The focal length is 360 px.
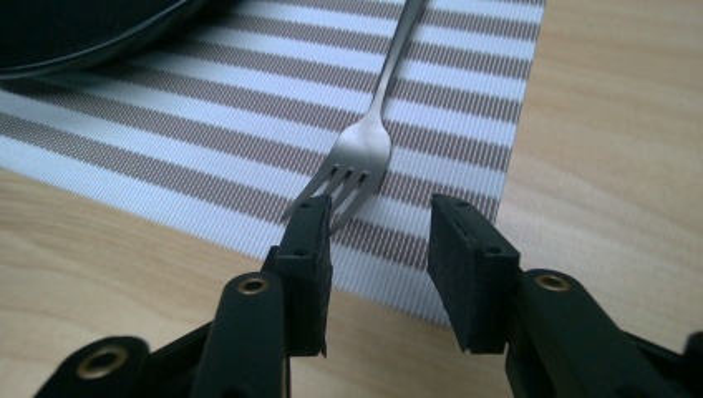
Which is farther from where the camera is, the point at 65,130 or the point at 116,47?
the point at 65,130

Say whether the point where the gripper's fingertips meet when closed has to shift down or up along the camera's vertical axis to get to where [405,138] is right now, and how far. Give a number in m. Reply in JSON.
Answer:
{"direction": "up", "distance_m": 0.031}

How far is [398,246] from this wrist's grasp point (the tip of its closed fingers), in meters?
0.020

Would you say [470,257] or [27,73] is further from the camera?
[27,73]

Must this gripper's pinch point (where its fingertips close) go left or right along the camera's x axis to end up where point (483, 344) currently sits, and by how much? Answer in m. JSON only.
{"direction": "right", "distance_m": 0.018}

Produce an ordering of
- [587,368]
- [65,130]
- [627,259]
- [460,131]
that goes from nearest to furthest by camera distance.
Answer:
[587,368] → [627,259] → [460,131] → [65,130]

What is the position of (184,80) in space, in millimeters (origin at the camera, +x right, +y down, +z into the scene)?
(-81, -57, 174)

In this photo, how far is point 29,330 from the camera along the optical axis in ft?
0.436

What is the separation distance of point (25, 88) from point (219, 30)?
0.345ft

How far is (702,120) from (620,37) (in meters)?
0.047

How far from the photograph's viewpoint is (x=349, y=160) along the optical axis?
14.4cm

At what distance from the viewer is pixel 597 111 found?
0.460 ft

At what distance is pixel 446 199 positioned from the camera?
9.2 cm

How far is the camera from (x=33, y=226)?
0.151 metres

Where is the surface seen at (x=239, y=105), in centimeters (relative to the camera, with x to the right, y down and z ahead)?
(-5.1, -4.2, 16.4)

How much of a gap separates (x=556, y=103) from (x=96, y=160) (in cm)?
19.8

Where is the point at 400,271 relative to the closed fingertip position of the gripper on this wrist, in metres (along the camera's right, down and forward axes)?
(0.008, 0.018, 0.012)

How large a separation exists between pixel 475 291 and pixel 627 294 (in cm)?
7.8

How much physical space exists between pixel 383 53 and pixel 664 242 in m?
0.129

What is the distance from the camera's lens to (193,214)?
144mm

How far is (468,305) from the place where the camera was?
2.86 inches

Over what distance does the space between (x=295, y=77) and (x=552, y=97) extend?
0.110 meters

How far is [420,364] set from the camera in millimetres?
113

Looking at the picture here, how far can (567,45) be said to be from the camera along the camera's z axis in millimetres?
155

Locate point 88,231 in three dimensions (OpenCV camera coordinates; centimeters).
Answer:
(-10.7, 1.3, 14.7)

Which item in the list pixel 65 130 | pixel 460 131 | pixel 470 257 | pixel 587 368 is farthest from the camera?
pixel 65 130
